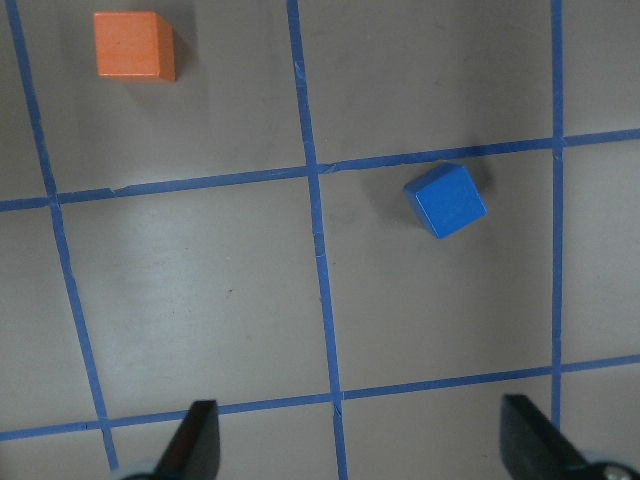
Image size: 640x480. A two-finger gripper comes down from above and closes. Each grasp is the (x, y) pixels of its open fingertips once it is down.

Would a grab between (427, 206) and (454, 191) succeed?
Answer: No

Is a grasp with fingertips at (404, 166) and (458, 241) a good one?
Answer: Yes

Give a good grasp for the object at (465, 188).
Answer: [[406, 217], [475, 179]]

